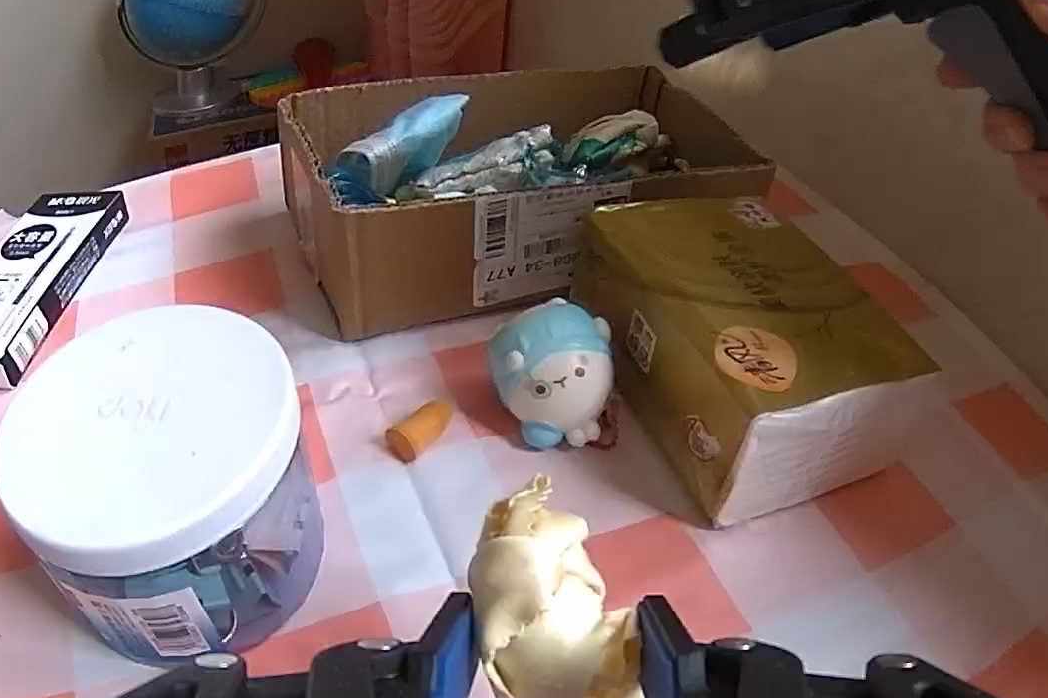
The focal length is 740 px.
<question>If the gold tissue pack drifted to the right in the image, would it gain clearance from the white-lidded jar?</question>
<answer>yes</answer>
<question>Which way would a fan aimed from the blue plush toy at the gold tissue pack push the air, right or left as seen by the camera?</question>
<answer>right</answer>
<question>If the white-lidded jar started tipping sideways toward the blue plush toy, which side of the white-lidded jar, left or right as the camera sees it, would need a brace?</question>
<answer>right</answer>
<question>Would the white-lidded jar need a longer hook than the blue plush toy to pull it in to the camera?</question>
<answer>no</answer>
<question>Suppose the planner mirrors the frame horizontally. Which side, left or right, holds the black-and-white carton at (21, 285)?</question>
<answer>right</answer>
